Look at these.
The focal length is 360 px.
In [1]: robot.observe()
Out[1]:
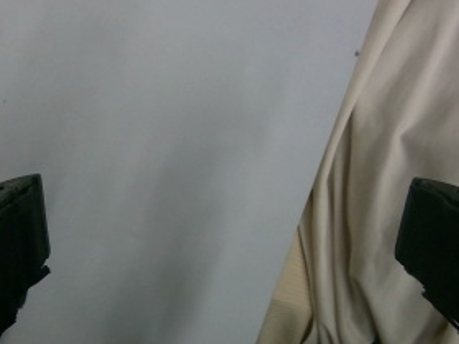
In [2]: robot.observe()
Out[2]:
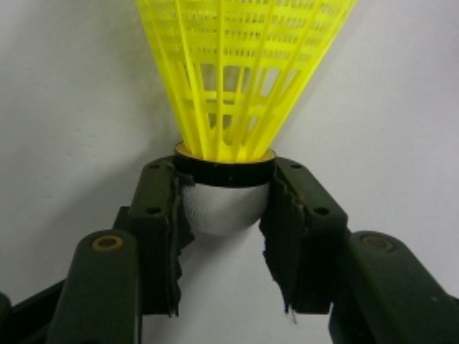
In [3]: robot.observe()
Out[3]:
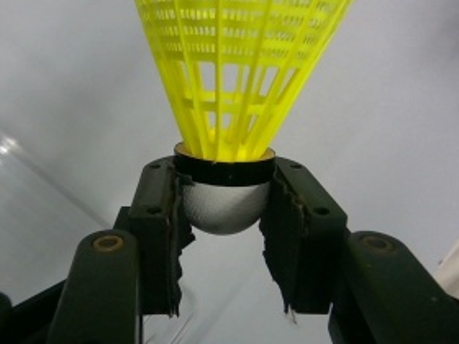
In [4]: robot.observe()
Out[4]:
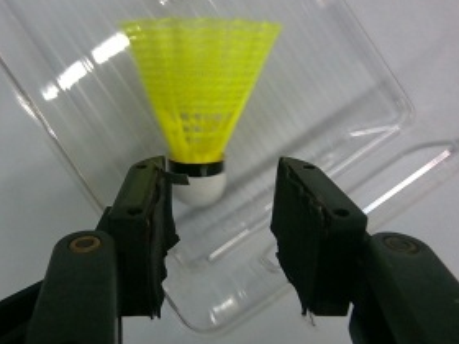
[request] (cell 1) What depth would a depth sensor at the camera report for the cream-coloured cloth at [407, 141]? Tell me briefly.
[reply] The cream-coloured cloth at [407, 141] lies at roughly 21.0 cm from the camera.
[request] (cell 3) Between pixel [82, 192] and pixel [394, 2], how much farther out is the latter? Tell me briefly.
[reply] Relative to the camera, pixel [394, 2] is deeper than pixel [82, 192] by 6.6 cm.
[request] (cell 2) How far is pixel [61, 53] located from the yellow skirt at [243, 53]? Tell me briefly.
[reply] A string stretched from pixel [61, 53] to the yellow skirt at [243, 53] would measure 5.7 cm.
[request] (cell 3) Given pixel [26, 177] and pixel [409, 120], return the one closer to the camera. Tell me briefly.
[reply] Out of pixel [26, 177] and pixel [409, 120], closest to the camera is pixel [26, 177].
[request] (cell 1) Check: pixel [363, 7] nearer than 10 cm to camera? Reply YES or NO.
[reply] NO
